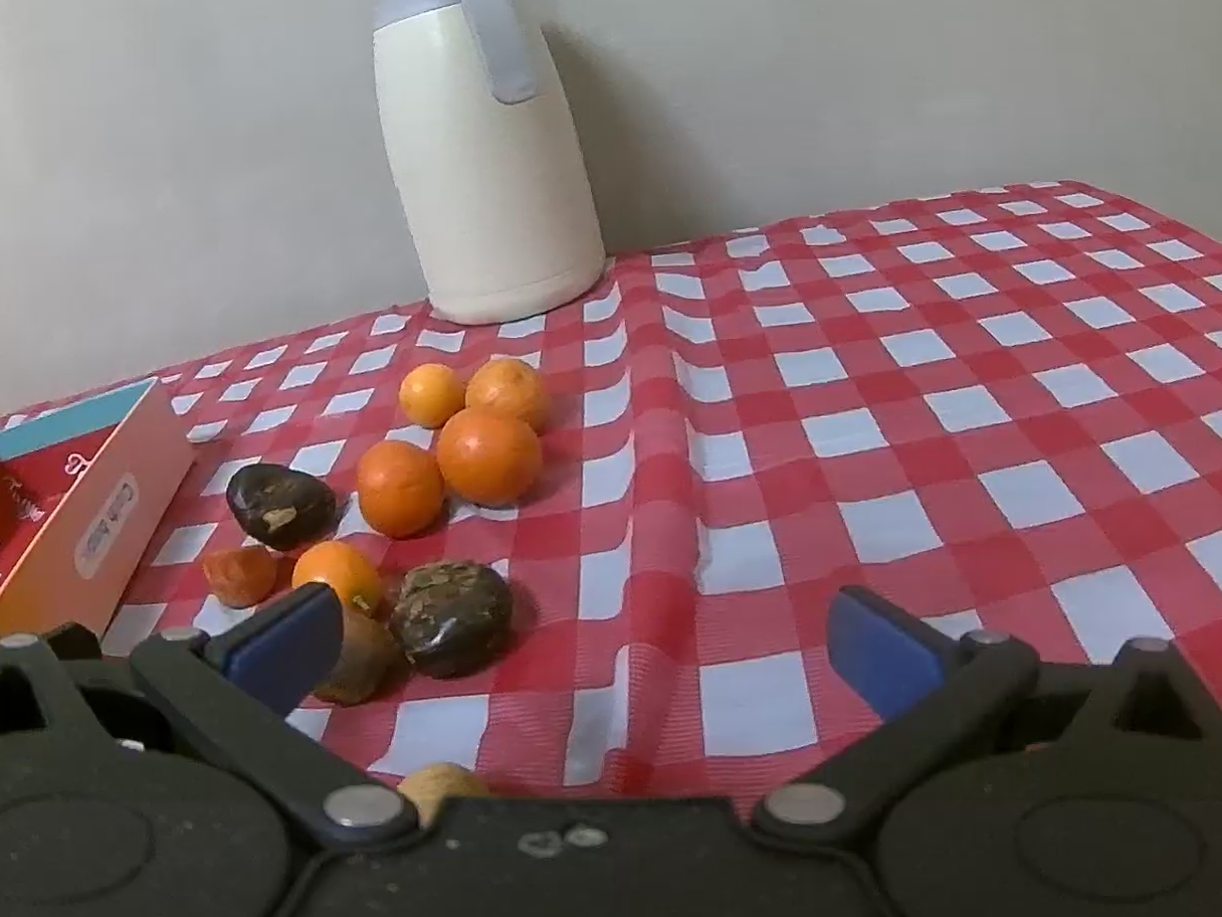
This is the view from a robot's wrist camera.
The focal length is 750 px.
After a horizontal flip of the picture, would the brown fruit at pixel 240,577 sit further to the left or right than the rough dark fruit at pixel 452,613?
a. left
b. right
b
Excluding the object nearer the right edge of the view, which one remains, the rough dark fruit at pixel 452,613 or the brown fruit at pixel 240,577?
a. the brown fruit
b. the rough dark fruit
a
